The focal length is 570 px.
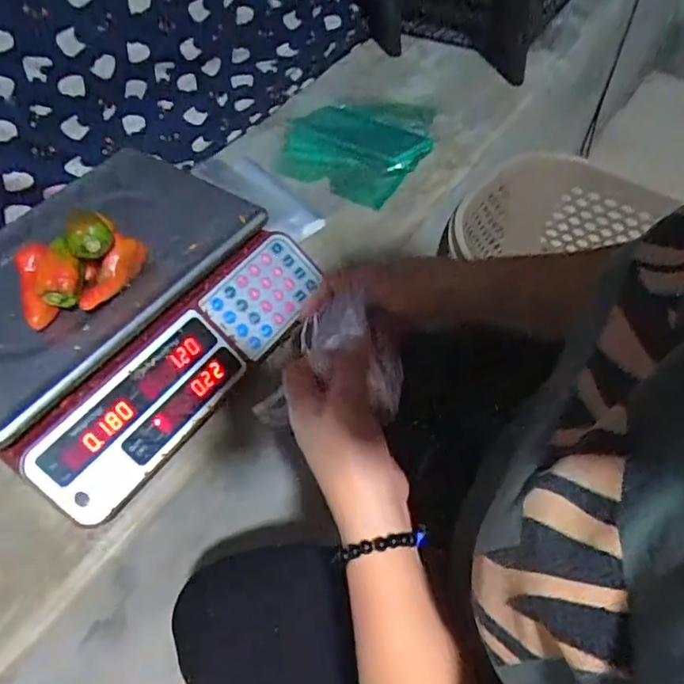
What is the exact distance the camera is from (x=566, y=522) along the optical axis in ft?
0.67

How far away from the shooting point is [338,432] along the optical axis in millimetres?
332

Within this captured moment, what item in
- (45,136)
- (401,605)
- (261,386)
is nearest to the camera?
(401,605)

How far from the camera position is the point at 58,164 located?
737 millimetres

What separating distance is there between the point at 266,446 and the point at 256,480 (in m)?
0.04

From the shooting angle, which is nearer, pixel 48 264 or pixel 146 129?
pixel 48 264

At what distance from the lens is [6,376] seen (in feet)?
1.68

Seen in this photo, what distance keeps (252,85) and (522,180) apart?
0.45 metres

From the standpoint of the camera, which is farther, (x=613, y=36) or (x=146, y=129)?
(x=613, y=36)

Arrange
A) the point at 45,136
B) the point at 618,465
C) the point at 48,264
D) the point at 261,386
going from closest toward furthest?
the point at 618,465
the point at 48,264
the point at 261,386
the point at 45,136

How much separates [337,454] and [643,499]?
177 mm

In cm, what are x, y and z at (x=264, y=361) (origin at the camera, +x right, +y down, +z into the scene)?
(-8.3, 2.1, 61.4)

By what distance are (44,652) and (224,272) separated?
0.38m

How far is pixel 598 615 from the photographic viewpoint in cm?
17.5

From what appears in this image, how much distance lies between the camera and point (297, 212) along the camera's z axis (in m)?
0.74

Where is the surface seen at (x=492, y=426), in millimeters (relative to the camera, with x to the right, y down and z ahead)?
(111, 63, 424)

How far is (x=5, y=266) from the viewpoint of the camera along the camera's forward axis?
0.58 metres

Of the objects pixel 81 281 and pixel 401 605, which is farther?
pixel 81 281

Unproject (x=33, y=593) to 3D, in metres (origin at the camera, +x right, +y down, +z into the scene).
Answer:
(-0.264, 0.215, 0.490)

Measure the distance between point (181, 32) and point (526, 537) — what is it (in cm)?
94.3

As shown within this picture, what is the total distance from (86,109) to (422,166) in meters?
0.45

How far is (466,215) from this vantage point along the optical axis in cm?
78.8

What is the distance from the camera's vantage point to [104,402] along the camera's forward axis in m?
0.51
